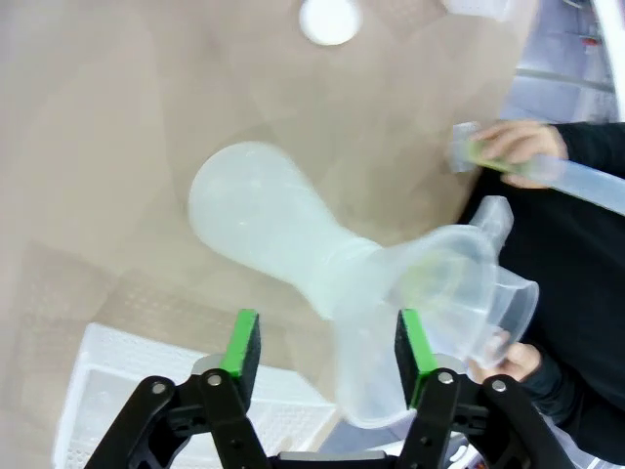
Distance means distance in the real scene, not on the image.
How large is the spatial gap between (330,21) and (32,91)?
0.859 ft

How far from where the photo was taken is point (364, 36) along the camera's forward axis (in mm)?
311

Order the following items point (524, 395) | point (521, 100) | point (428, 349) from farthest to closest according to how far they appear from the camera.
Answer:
point (521, 100), point (428, 349), point (524, 395)

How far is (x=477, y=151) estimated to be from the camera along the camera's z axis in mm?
386

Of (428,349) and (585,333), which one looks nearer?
(428,349)

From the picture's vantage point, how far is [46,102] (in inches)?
7.61

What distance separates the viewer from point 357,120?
0.344m

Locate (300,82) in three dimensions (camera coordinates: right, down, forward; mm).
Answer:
(-13, -145, 297)

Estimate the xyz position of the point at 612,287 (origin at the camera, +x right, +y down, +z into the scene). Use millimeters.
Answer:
(404, 62, 349)

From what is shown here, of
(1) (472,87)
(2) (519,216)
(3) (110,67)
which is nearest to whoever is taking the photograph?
(3) (110,67)

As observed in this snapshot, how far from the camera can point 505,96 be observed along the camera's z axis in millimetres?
463

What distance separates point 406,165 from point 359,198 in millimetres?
76

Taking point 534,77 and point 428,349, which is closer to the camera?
point 428,349

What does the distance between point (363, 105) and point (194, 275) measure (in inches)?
9.34

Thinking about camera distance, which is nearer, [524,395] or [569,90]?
[524,395]

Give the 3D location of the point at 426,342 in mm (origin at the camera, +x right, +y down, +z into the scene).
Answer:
(39, 35, 115)

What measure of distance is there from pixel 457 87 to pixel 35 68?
1.505ft

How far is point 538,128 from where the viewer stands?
0.327 metres

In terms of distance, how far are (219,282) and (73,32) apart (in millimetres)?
259

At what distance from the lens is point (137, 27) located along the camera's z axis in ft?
0.686

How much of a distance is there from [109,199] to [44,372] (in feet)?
0.635

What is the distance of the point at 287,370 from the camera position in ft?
1.401

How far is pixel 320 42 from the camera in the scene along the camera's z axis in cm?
28.6
